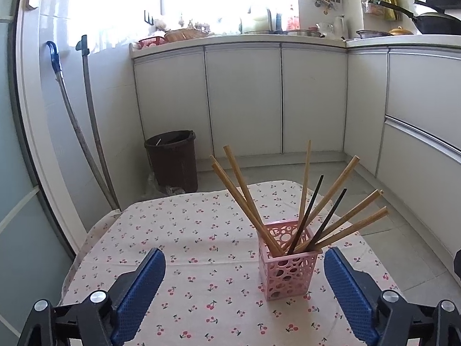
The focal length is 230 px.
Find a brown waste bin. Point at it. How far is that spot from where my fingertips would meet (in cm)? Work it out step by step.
Where the fingertips would meet: pixel (245, 250), depth ≈ 13.1 cm
Brown waste bin: pixel (173, 161), depth ≈ 98.8 cm
Ahead = object depth − fingertip depth = 98.8 − 13.1 = 85.7 cm
Right of the fingertips ≈ -32.6 cm
Down from the fingertips ≈ -17.1 cm
Distance = √(ahead² + right² + down²) = √(85.7² + (-32.6)² + (-17.1)²) = 93.3 cm
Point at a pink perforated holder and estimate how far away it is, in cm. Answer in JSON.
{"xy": [289, 267], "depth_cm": 28.4}
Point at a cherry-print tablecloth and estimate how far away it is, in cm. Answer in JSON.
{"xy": [209, 319], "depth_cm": 29.4}
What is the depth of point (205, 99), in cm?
112.0
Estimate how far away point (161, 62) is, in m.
0.99
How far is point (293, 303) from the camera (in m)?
0.31
